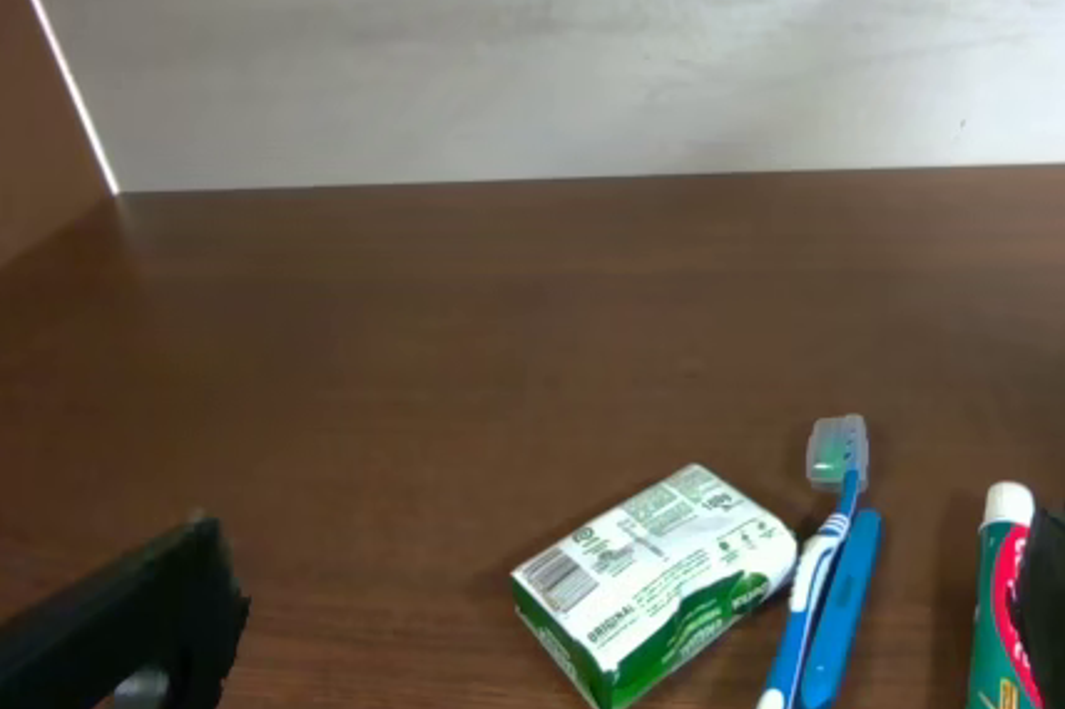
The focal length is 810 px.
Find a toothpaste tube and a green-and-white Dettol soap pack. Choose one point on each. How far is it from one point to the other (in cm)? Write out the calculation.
Toothpaste tube: pixel (1006, 528), depth ≈ 28.0 cm
Green-and-white Dettol soap pack: pixel (645, 583), depth ≈ 25.7 cm
Difference in the image plane ≈ 12.6 cm
Depth difference = 28.0 - 25.7 = 2.3 cm
Total distance = √(difference in the image plane² + depth difference²) = √(12.6² + 2.3²) = 12.8 cm
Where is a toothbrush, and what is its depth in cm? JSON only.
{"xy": [839, 444], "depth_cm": 33.0}
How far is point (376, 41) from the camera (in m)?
0.615
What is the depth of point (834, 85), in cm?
58.6
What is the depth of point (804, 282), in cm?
47.7
